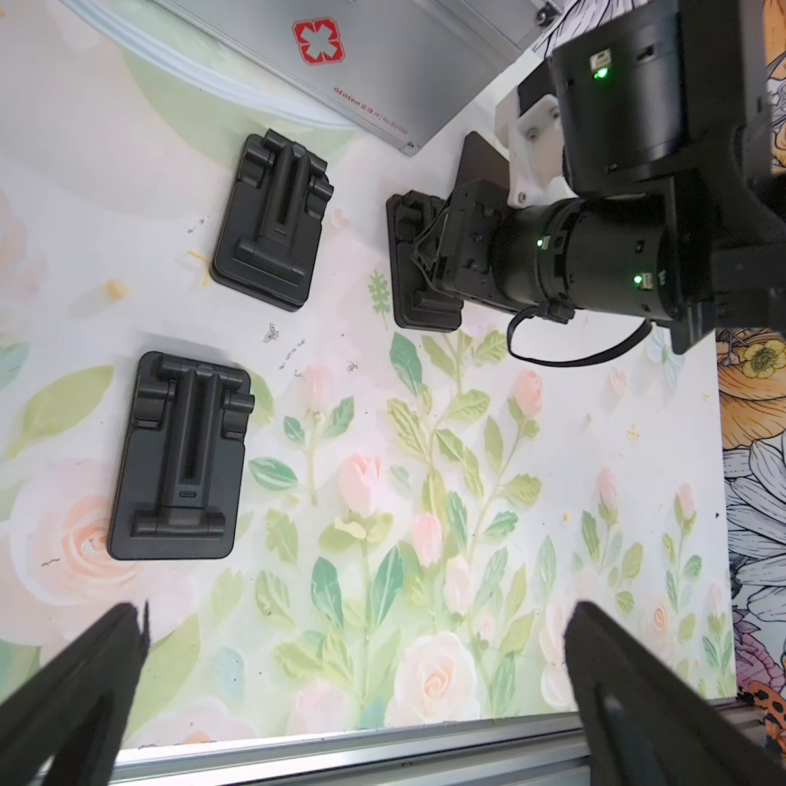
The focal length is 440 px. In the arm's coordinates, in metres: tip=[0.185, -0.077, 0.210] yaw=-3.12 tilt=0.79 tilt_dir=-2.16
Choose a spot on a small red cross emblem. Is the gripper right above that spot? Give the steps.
Small red cross emblem: pixel (318, 39)
Spot straight below the gripper: (198, 520)
Offset right in the picture ≈ 0.067 m
Offset up in the picture ≈ 0.316 m
Picture right, in the arm's axes = (cos(yaw), sin(yaw)) = (cos(-3.12), sin(-3.12)) = (-1.000, -0.022)
Picture up, in the arm's axes = (-sin(yaw), cos(yaw)) = (0.022, -1.000)
Move = offset right × picture right + offset up × picture up = 0.067 × (-1.000, -0.022) + 0.316 × (0.022, -1.000) = (-0.060, -0.317) m
Target = tip + move = (0.185, -0.077) + (-0.060, -0.317) = (0.125, -0.394) m
Length of the move = √((-0.060)² + (-0.317)²) = 0.323 m
Lined up (within 0.02 m)? 0.323 ≥ 0.02, so no
